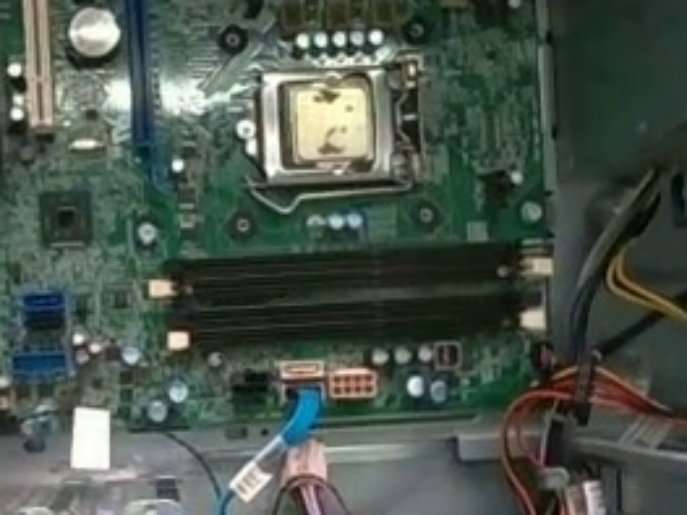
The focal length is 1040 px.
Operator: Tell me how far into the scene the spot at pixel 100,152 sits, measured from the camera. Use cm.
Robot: about 41.6 centimeters
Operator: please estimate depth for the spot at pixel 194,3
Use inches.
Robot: about 16.9 inches
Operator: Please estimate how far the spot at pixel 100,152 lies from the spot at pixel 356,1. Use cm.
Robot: about 12.0 centimeters
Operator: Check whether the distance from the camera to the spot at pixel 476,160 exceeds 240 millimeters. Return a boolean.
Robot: true
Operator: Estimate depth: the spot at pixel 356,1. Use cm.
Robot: about 44.2 centimeters
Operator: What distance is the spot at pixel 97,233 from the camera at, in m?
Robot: about 0.414 meters
